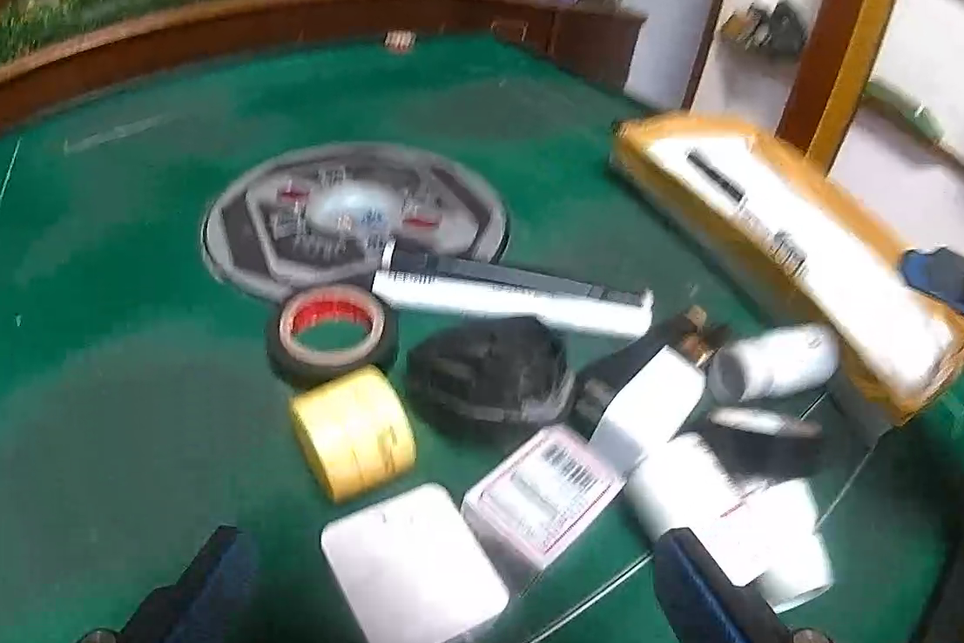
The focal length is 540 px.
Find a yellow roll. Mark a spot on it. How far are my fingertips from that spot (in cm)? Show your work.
Where the fingertips would meet: at (452, 518), depth ~ 13.1 cm
Yellow roll: at (351, 423), depth ~ 17.0 cm
Ahead = object depth - fingertip depth = 17.0 - 13.1 = 3.9 cm
Right of the fingertips ~ -3.3 cm
Down from the fingertips ~ -2.0 cm
Straight-line distance = sqrt(ahead**2 + right**2 + down**2) = sqrt(3.9**2 + (-3.3)**2 + (-2.0)**2) = 5.5 cm
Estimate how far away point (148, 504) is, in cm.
17.7
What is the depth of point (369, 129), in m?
0.41
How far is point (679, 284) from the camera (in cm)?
30.8
